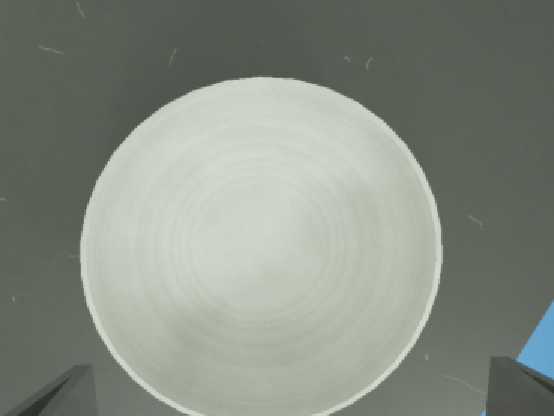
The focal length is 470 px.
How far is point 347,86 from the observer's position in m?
0.280

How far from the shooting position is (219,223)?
28.0 cm

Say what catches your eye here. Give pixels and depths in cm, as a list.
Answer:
- bowl [260, 253]: 28.5 cm

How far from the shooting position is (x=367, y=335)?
275 mm

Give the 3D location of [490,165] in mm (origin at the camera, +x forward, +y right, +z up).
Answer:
(296, 130, 25)

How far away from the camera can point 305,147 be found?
269 mm

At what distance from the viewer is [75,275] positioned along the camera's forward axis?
0.918 feet

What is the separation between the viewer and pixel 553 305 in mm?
1343

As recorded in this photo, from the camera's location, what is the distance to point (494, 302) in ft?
1.016

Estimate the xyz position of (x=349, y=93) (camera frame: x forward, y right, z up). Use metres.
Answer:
(0.281, 0.042, 0.066)

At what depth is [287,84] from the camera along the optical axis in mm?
229
